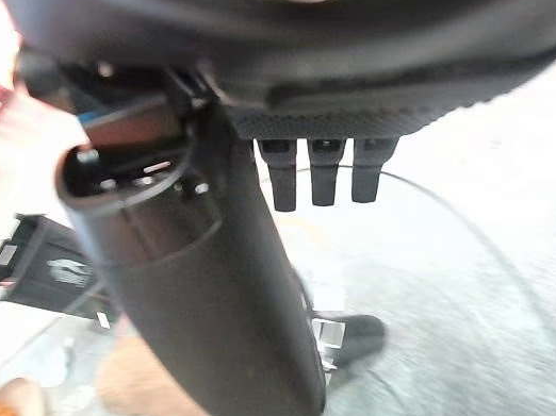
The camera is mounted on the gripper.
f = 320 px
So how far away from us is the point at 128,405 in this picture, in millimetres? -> around 303 millimetres
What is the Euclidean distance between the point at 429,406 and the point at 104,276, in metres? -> around 0.620 metres
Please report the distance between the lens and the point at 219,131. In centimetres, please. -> around 6.8 centimetres
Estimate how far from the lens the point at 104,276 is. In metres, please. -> around 0.067 metres
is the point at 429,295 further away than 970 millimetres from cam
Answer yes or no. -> no
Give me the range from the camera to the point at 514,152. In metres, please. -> around 0.642 metres
